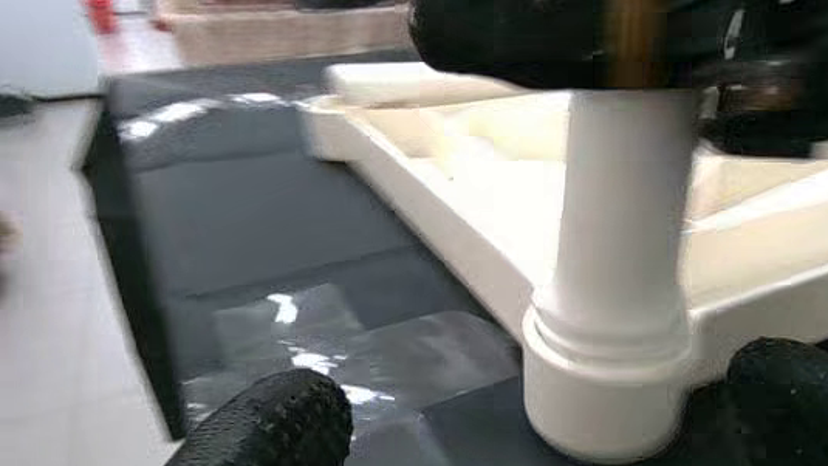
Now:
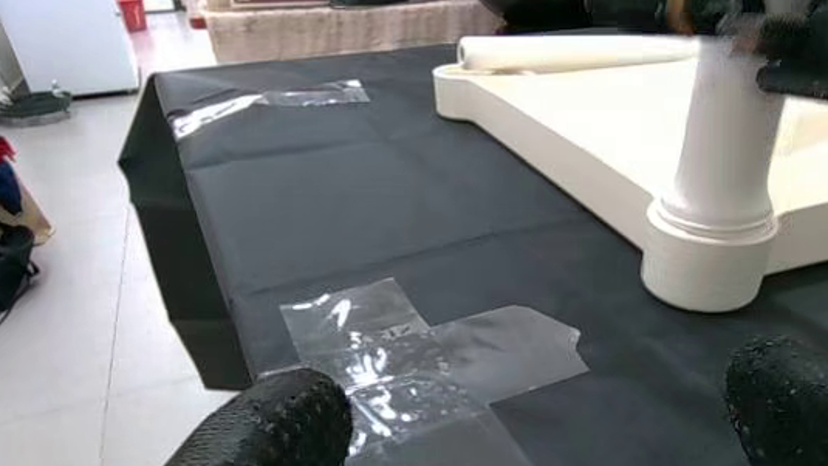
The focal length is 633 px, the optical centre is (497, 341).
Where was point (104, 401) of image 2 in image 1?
[68, 411]
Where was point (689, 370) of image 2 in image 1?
hidden
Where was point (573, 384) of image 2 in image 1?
[500, 393]
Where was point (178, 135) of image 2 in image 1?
[124, 138]
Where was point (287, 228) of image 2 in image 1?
[229, 233]
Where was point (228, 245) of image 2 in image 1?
[167, 251]
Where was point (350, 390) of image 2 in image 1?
hidden
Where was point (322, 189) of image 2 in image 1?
[269, 193]
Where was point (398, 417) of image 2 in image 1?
hidden
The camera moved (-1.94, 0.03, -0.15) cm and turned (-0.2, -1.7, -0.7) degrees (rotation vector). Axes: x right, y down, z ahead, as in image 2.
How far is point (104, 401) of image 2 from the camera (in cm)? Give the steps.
Match in image 1: (68, 411)
Lens distortion: small
Corrected for the turn = (68, 411) rotated by (0.2, 1.7, 0.7) degrees = (94, 402)
Disparity in x = 94 − 104 = -10 px
Pixels from centre = 94 − 497 = -403 px
Depth = (focal length × move right − pixels from centre × move ahead) / disparity = (633 × (-1.94) − (-403) × (-0.15)) / (-10) = (-1228.02 − 60.45) / (-10) = -1288.47 / (-10) = 128.8 cm
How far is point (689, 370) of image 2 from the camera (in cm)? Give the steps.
Match in image 1: hidden, so can't triangulate
Depth by eye ≈ 24.7 cm
